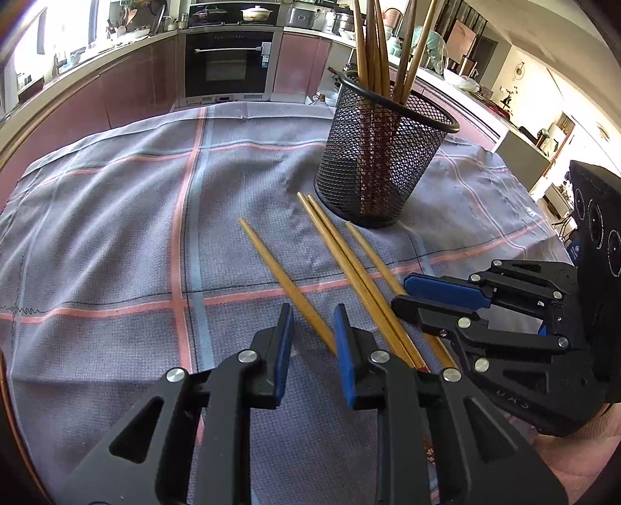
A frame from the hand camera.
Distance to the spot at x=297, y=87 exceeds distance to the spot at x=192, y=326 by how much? Approximately 176.6 centimetres.
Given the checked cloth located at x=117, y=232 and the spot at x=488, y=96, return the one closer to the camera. The checked cloth located at x=117, y=232.
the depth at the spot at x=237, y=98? Approximately 179.3 centimetres.
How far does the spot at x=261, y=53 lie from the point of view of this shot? Approximately 147.2 centimetres.
